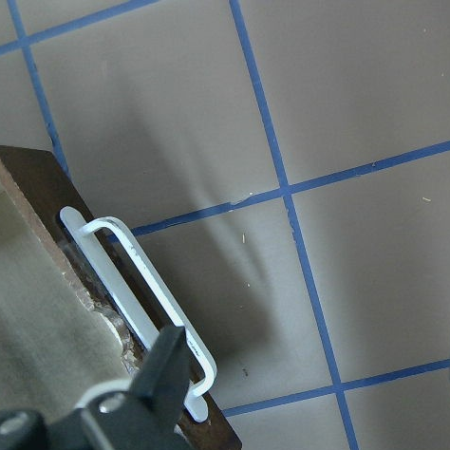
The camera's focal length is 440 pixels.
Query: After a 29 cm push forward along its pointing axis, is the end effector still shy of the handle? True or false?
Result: False
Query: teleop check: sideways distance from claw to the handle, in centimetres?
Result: 18.8 to the left
